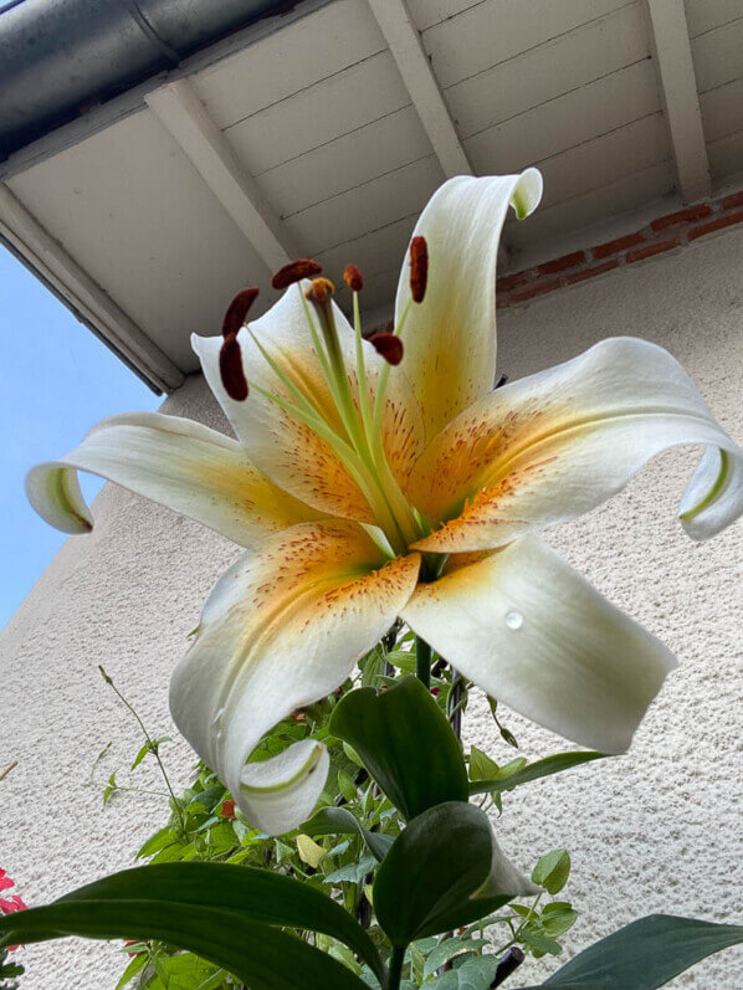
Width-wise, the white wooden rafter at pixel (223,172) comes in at 0.1 m.
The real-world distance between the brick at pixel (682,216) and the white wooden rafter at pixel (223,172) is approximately 1.3 m.
